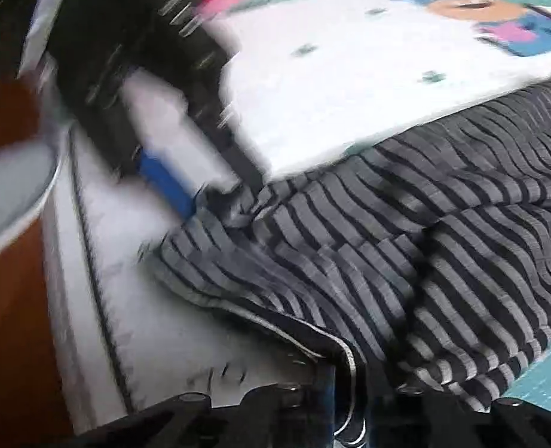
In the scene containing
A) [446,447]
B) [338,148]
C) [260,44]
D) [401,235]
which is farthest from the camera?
[260,44]

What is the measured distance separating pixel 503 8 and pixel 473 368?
60.1 centimetres

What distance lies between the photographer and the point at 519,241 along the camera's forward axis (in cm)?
22.9

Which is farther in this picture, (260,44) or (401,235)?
(260,44)

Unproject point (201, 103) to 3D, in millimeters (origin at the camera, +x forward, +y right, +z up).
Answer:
(202, -35, 56)

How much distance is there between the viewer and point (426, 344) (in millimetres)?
195

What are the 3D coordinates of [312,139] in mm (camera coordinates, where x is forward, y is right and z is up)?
(355, 29, 68)

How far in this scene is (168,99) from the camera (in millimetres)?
441

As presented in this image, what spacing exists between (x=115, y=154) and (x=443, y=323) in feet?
0.610

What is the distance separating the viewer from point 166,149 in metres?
0.379

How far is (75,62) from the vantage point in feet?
0.661

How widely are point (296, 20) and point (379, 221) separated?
15.46 inches

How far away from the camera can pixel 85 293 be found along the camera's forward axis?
274 millimetres

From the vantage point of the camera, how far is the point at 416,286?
0.754 ft

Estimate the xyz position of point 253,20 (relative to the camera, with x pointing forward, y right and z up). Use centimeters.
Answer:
(56.3, -3.7, 27.4)

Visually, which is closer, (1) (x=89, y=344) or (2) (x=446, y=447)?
(2) (x=446, y=447)

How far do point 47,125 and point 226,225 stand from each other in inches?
11.69

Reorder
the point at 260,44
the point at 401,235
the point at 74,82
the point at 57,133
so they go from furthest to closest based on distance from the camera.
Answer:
the point at 260,44 → the point at 57,133 → the point at 401,235 → the point at 74,82

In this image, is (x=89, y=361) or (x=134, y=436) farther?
(x=89, y=361)

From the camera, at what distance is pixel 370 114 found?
36.6 cm

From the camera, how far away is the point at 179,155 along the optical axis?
37.0 centimetres

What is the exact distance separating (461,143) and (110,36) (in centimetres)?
22.8

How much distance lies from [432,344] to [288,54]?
37.4 cm
